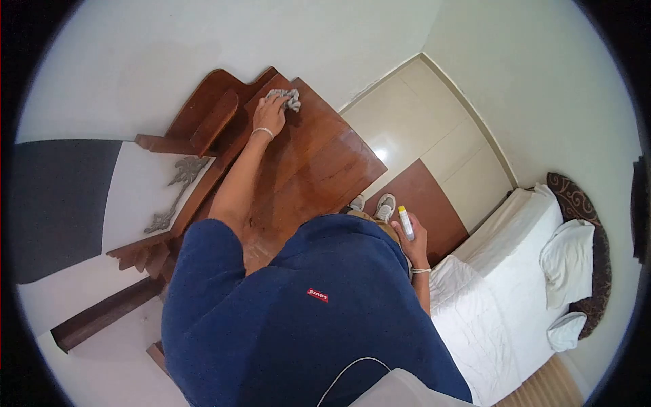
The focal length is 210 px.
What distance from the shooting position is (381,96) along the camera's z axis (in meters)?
1.208

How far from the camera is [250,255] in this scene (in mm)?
785

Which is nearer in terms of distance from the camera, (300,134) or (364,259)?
(364,259)

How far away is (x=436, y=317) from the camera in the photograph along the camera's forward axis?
0.859 meters

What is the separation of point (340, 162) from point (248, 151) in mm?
313

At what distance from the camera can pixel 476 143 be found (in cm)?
113.9

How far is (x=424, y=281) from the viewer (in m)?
0.469

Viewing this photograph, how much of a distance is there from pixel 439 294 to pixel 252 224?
0.959 meters

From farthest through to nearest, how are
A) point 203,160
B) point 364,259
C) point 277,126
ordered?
point 203,160
point 277,126
point 364,259

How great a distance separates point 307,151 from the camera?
683mm

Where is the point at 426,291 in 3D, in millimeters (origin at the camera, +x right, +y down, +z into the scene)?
(252, 209, 468)

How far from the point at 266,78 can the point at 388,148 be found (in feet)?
3.290

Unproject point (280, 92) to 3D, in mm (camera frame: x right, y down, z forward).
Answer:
(-140, -344, 530)

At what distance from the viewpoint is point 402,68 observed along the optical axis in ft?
3.704

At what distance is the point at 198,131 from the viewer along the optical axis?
0.481 m

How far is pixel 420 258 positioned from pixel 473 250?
74.1cm

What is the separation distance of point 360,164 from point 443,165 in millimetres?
896

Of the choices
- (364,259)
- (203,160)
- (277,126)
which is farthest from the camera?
(203,160)

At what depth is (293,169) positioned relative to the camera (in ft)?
2.290

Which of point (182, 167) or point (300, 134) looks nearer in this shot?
point (182, 167)

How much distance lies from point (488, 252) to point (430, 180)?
627 mm

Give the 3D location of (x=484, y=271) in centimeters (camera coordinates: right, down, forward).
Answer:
(77.7, 30.5, 79.4)
